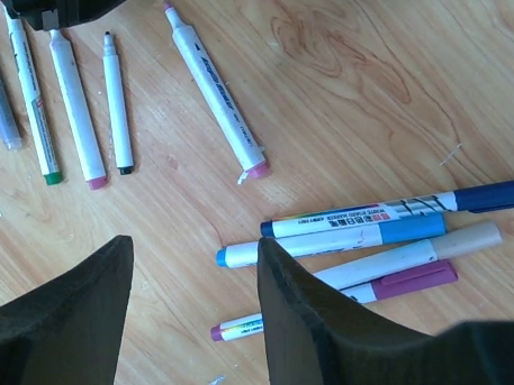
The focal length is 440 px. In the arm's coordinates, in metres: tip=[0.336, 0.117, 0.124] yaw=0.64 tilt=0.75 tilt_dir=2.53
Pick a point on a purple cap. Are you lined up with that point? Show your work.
Purple cap: at (415, 282)
Spot straight below the gripper: (254, 196)
Offset right in the image ≈ 0.087 m
Offset up in the image ≈ -0.039 m
Image right, in the arm's axes = (cos(yaw), sin(yaw)) = (cos(0.64), sin(0.64)) = (0.802, 0.597)
Image up, in the arm's axes = (-sin(yaw), cos(yaw)) = (-0.597, 0.802)
Move = offset right * image right + offset up * image up = 0.087 * (0.802, 0.597) + (-0.039) * (-0.597, 0.802) = (0.093, 0.021) m
New position = tip + move = (0.336, 0.117) + (0.093, 0.021) = (0.429, 0.138) m
Length of the move = sqrt(0.093^2 + 0.021^2) = 0.095 m
Lined up (within 0.02 m)? 0.095 >= 0.02, so no
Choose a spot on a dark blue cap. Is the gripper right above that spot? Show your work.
Dark blue cap: at (507, 193)
Spot straight below the gripper: (254, 196)
Offset right in the image ≈ 0.124 m
Offset up in the image ≈ 0.010 m
Image right, in the arm's axes = (cos(yaw), sin(yaw)) = (cos(0.64), sin(0.64)) = (0.802, 0.597)
Image up, in the arm's axes = (-sin(yaw), cos(yaw)) = (-0.597, 0.802)
Move = offset right * image right + offset up * image up = 0.124 * (0.802, 0.597) + 0.010 * (-0.597, 0.802) = (0.093, 0.082) m
New position = tip + move = (0.336, 0.117) + (0.093, 0.082) = (0.429, 0.199) m
Length of the move = sqrt(0.093^2 + 0.082^2) = 0.124 m
Lined up (within 0.02 m)? 0.124 >= 0.02, so no
